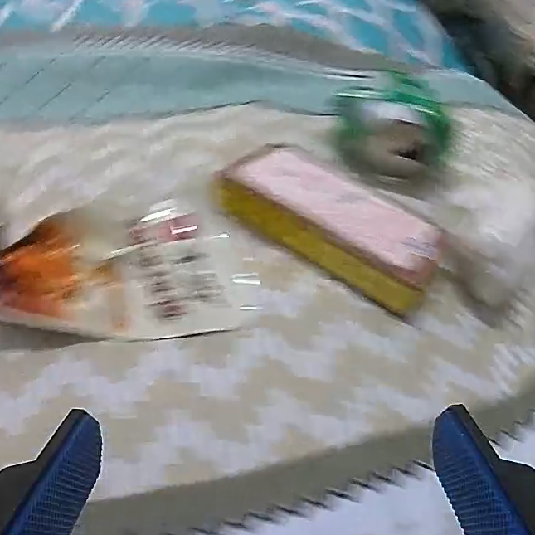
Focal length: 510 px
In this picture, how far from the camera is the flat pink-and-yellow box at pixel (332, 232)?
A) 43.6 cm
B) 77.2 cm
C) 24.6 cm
C
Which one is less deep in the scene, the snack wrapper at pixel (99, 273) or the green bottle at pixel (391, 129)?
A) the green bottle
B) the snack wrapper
B
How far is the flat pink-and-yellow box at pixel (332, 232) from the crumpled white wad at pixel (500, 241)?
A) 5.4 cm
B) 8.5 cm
B
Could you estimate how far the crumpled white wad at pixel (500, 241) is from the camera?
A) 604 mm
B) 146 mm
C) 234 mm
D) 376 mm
C
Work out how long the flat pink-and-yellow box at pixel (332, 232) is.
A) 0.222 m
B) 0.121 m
B
